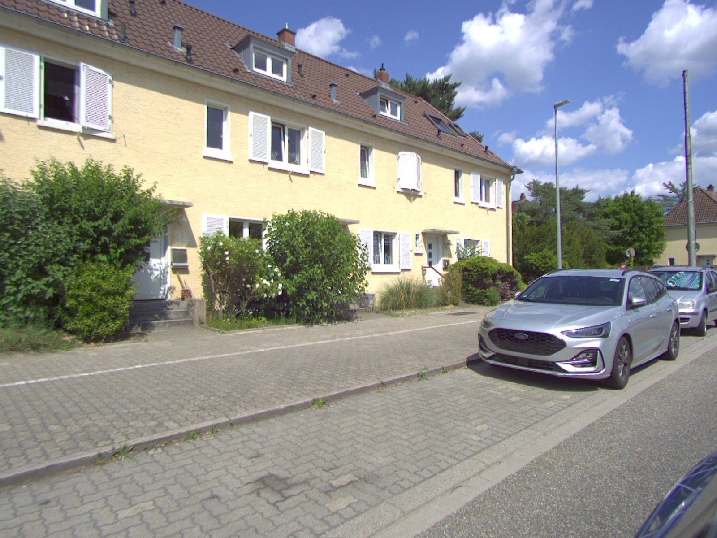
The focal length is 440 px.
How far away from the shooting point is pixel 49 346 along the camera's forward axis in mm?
7000

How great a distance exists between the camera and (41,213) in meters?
7.92

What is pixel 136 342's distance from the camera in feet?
25.7

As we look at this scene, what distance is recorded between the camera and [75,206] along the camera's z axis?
25.7 ft

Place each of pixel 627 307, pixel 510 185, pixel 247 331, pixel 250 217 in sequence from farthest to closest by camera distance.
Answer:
pixel 510 185 → pixel 250 217 → pixel 247 331 → pixel 627 307

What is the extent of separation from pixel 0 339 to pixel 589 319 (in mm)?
8538

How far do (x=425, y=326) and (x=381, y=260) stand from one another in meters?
5.66

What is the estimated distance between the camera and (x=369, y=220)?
51.1 feet

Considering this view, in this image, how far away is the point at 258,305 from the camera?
11.3 m

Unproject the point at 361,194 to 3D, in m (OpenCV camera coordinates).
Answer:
(0.11, -2.47, 15.33)

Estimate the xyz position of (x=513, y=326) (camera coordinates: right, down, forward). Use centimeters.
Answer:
(199, 71, 588)

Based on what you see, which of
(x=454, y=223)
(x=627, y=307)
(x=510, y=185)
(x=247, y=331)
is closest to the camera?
(x=627, y=307)

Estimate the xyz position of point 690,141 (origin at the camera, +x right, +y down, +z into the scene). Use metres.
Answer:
(17.58, -6.55, 24.67)

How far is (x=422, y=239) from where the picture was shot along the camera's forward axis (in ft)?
57.6

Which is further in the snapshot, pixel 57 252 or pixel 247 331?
pixel 247 331

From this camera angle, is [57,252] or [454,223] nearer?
[57,252]

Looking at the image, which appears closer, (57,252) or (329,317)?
(57,252)

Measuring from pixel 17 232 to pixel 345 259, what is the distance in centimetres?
668

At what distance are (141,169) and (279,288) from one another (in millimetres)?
4390

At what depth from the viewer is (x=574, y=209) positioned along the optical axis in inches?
1835

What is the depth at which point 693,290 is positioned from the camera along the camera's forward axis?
10626 millimetres

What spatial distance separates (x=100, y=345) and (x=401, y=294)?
9.39 meters

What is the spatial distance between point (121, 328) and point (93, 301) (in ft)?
2.47
